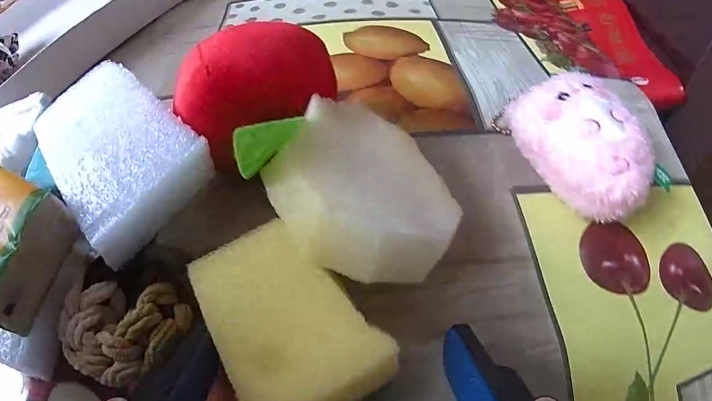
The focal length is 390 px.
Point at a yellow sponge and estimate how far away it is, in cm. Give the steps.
Location: (298, 352)
Edges: (221, 361), (346, 295)
Size in pixels = √((346 - 221)² + (361 - 295)²) = 141 px
Actual size ≈ 4.0 cm
Depth = focal length × actual size / size in pixels = 390 × 4.0 / 141 = 11.1 cm
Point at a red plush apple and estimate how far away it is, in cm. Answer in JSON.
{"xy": [253, 72], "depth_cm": 12.4}
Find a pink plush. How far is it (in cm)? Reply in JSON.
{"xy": [591, 151], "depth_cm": 12.5}
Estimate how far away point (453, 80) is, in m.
0.202
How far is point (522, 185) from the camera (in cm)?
16.1
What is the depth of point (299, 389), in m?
0.096
